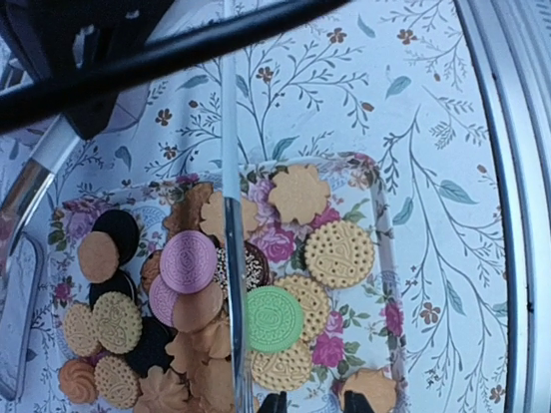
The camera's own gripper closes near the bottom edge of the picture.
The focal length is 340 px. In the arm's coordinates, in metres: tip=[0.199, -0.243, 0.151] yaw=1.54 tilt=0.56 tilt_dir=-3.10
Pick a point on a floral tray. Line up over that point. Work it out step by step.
Floral tray: pixel (362, 336)
Going straight down, the gripper lands at: (325, 331)
Gap right in the picture ≈ 0.026 m
Gap up in the picture ≈ -0.004 m
Picture right, in the arm's axes = (cos(yaw), sin(yaw)) = (cos(1.54), sin(1.54)) = (0.031, 1.000)
Picture up, in the arm's axes = (-sin(yaw), cos(yaw)) = (-1.000, 0.031)
Move = gap right × picture right + gap up × picture up = 0.026 × (0.031, 1.000) + (-0.004) × (-1.000, 0.031) = (0.005, 0.026) m
New position = tip + move = (0.199, -0.243) + (0.005, 0.026) = (0.204, -0.217) m
Distance to move = √(0.005² + 0.026²) = 0.026 m
Lined up before moving (within 0.02 m)? 0.026 ≥ 0.02, so no
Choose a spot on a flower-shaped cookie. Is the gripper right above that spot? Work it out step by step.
Flower-shaped cookie: pixel (165, 394)
Going straight down, the gripper lands at: (325, 331)
Gap right in the picture ≈ -0.115 m
Gap up in the picture ≈ -0.050 m
Picture right, in the arm's axes = (cos(yaw), sin(yaw)) = (cos(1.54), sin(1.54)) = (0.031, 1.000)
Picture up, in the arm's axes = (-sin(yaw), cos(yaw)) = (-1.000, 0.031)
Move = gap right × picture right + gap up × picture up = -0.115 × (0.031, 1.000) + (-0.050) × (-1.000, 0.031) = (0.046, -0.117) m
New position = tip + move = (0.199, -0.243) + (0.046, -0.117) = (0.245, -0.360) m
Distance to move = √(0.046² + (-0.117)²) = 0.126 m
Lined up (within 0.02 m)? 0.126 ≥ 0.02, so no
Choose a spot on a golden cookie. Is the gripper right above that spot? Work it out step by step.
Golden cookie: pixel (340, 251)
Going straight down, the gripper lands at: (325, 331)
Gap right in the picture ≈ 0.010 m
Gap up in the picture ≈ 0.056 m
Picture right, in the arm's axes = (cos(yaw), sin(yaw)) = (cos(1.54), sin(1.54)) = (0.031, 1.000)
Picture up, in the arm's axes = (-sin(yaw), cos(yaw)) = (-1.000, 0.031)
Move = gap right × picture right + gap up × picture up = 0.010 × (0.031, 1.000) + 0.056 × (-1.000, 0.031) = (-0.056, 0.012) m
New position = tip + move = (0.199, -0.243) + (-0.056, 0.012) = (0.143, -0.231) m
Distance to move = √((-0.056)² + 0.012²) = 0.057 m
Lined up (within 0.02 m)? 0.057 ≥ 0.02, so no
